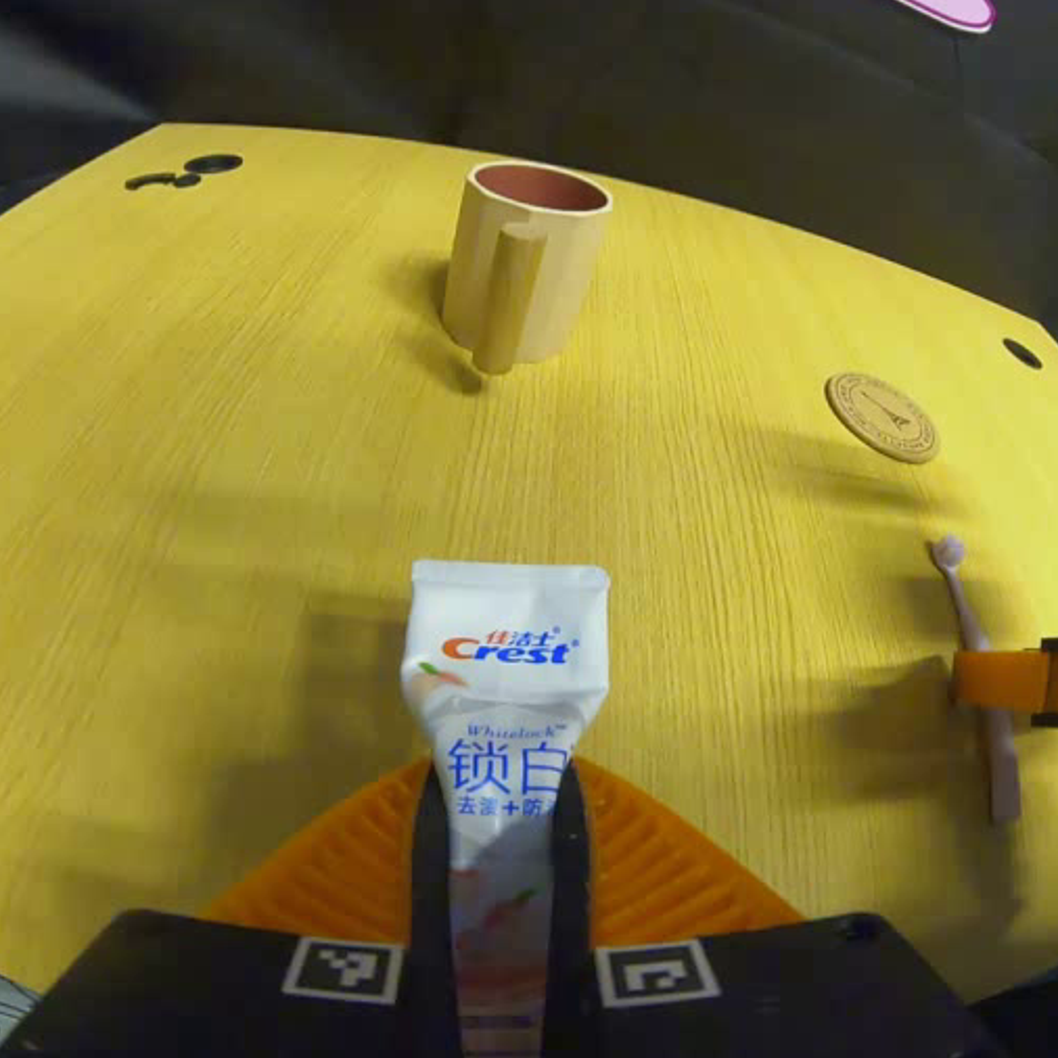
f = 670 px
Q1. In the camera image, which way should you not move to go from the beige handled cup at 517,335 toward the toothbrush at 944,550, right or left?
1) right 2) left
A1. 2) left

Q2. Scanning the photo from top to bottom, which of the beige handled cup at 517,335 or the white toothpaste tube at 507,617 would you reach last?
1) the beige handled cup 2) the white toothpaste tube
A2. 2) the white toothpaste tube

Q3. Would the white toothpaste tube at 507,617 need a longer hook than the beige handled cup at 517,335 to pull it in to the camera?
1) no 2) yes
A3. 1) no

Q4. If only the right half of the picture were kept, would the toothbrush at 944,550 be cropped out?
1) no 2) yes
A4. 1) no

